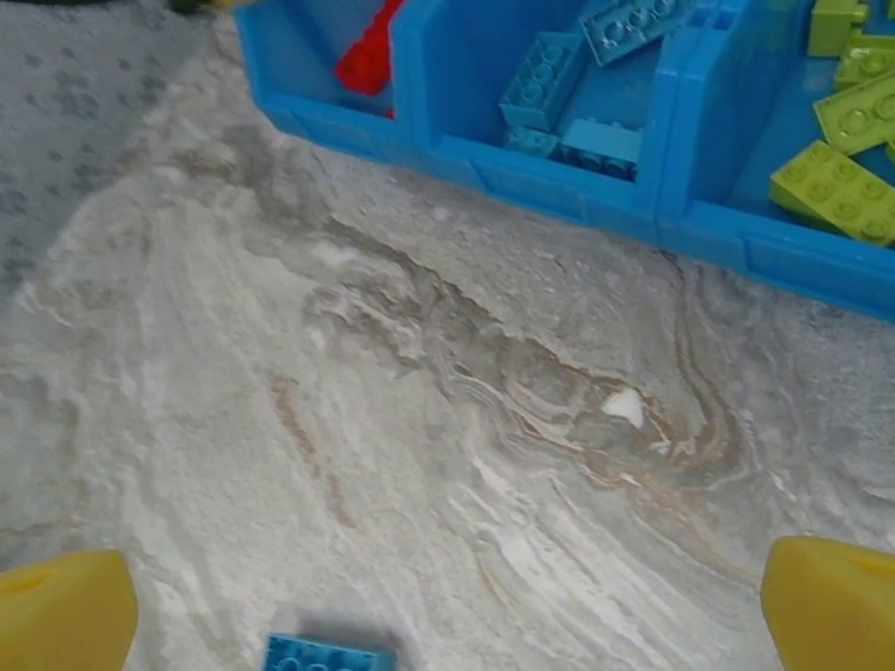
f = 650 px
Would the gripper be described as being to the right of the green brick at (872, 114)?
No.
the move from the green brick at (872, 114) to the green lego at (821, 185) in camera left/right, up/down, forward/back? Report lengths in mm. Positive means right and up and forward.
-33, -39, -11
